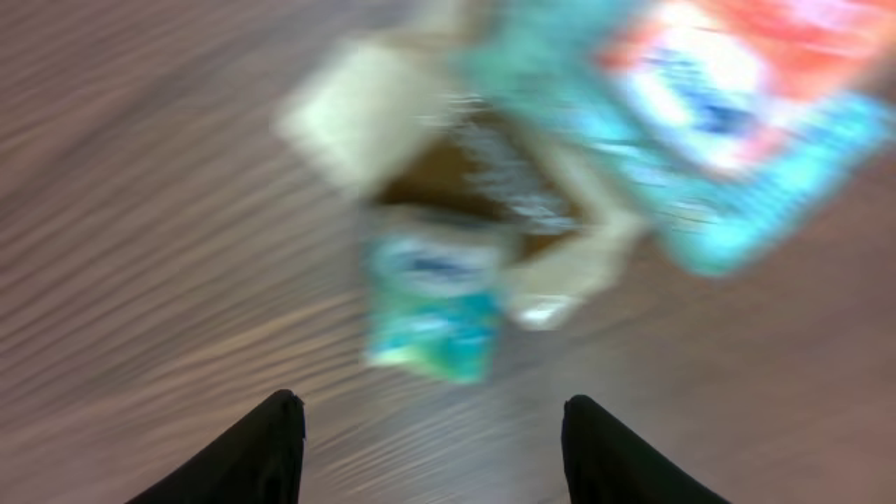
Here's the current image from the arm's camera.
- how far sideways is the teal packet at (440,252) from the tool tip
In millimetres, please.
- left by 2 millimeters
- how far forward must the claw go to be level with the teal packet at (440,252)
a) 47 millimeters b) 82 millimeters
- b
